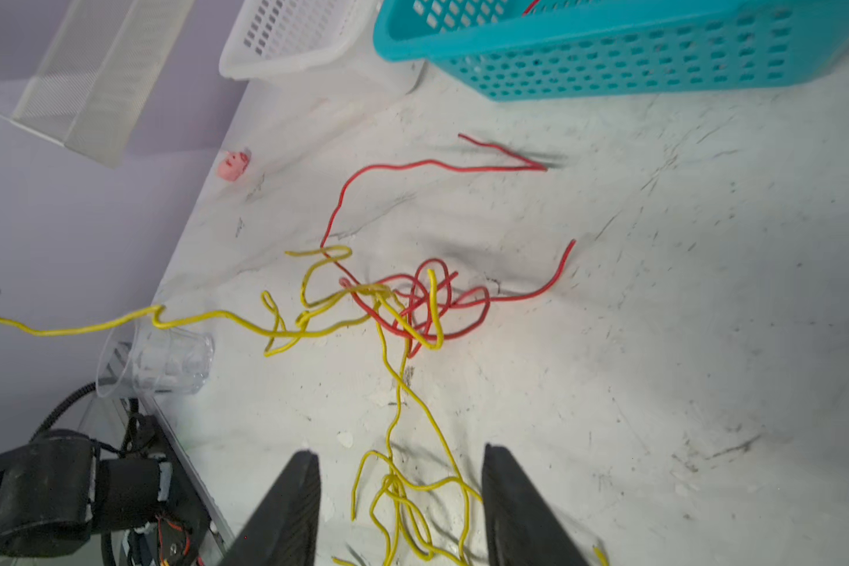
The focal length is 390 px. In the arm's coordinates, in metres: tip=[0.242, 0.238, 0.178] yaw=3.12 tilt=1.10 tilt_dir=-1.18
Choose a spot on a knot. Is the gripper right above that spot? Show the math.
Knot: at (405, 305)
Where the gripper would land: (580, 464)
Offset right in the picture ~ -0.106 m
Offset up in the picture ~ 0.106 m
Picture right, in the arm's axes = (cos(yaw), sin(yaw)) = (cos(3.12), sin(3.12)) = (-1.000, 0.022)
Picture up, in the arm's axes = (-sin(yaw), cos(yaw)) = (-0.022, -1.000)
Move = offset right * picture right + offset up * picture up = -0.106 * (-1.000, 0.022) + 0.106 * (-0.022, -1.000) = (0.104, -0.108) m
Target = tip + move = (0.242, 0.238) + (0.104, -0.108) = (0.346, 0.130) m
Distance to move = sqrt(0.104**2 + (-0.108)**2) = 0.150 m
Lined up (within 0.02 m)? 0.150 >= 0.02, so no
